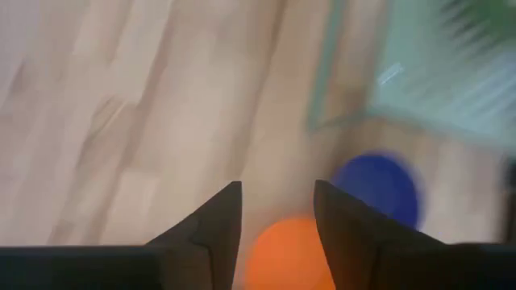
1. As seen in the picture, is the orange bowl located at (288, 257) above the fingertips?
no
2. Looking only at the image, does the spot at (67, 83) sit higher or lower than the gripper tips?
higher
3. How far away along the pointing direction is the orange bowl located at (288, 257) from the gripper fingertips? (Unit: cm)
16.0
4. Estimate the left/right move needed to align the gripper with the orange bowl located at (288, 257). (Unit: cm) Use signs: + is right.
2.8
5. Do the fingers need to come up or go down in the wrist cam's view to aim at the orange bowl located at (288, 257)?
down
